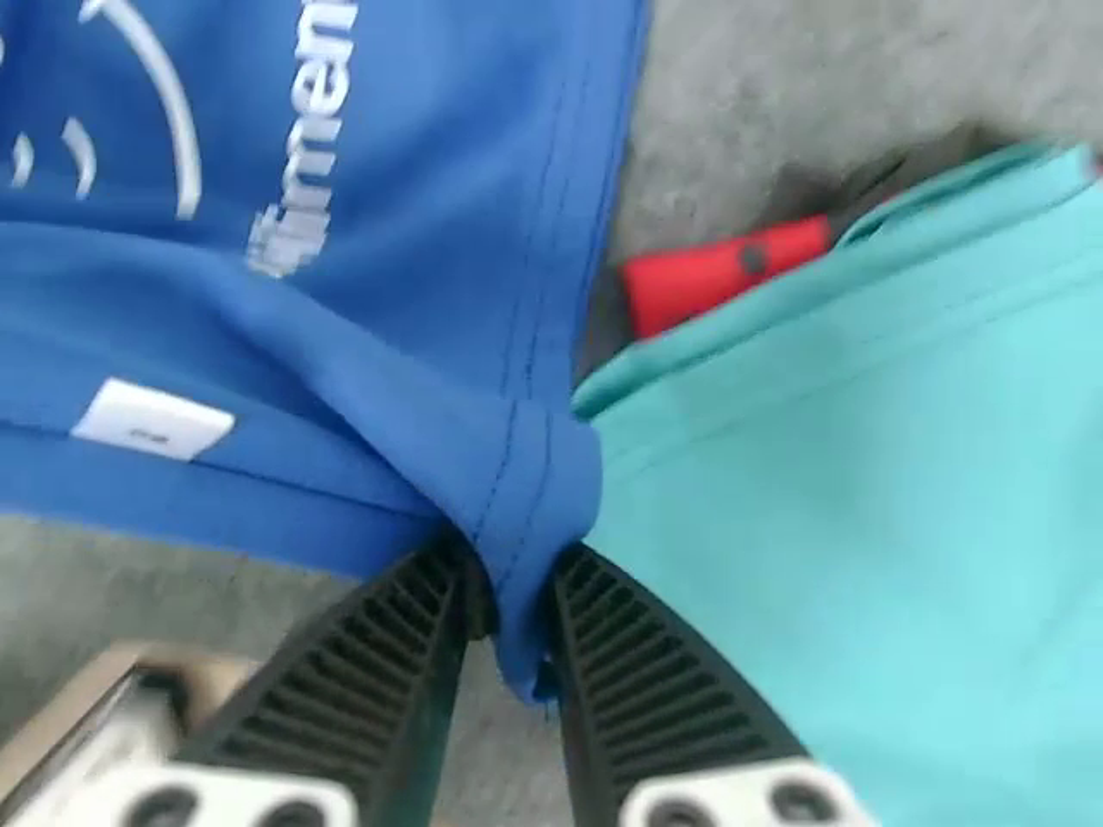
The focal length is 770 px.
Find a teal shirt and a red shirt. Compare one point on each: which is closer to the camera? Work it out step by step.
Teal shirt: pixel (864, 485), depth ≈ 17.9 cm
Red shirt: pixel (724, 274), depth ≈ 21.2 cm
Depths: 17.9 < 21.2
Closer to the camera: teal shirt
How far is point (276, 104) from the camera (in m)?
0.193
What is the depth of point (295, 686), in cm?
9.0
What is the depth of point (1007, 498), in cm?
17.5
